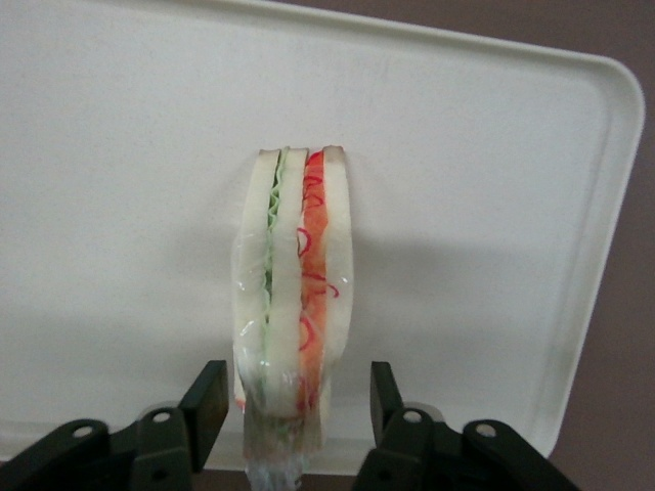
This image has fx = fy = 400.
How far is the sandwich located at (296, 297) from where the picture was taken in meters?

~0.150 m

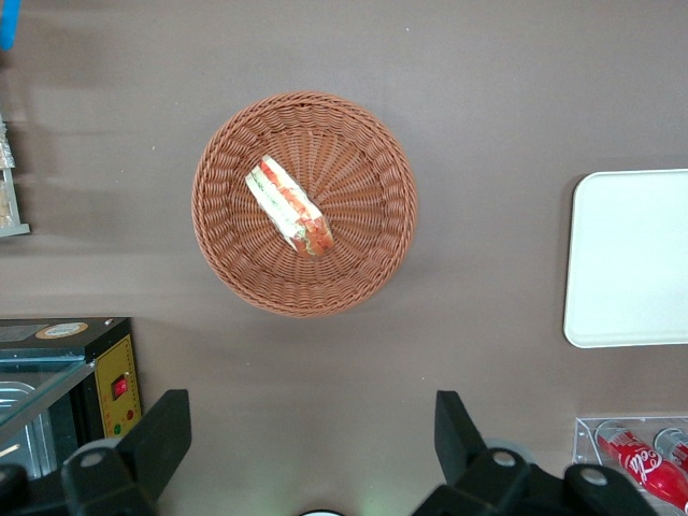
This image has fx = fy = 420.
How far is the tray located at (634, 259) from where the picture was taken in meters?

~0.616 m

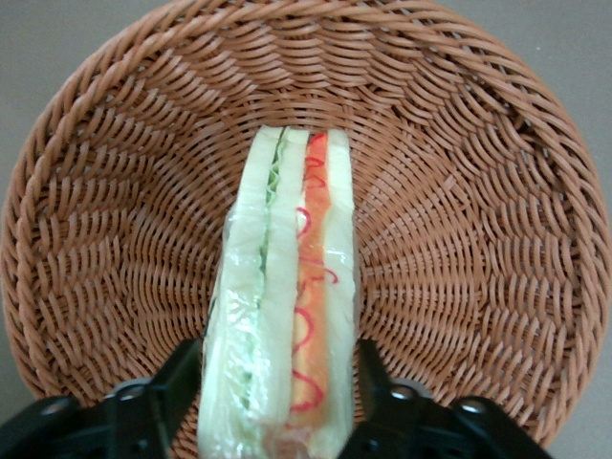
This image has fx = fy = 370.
How far is the wedge located at (287, 306) from where the picture was taken in meters?

~0.131 m

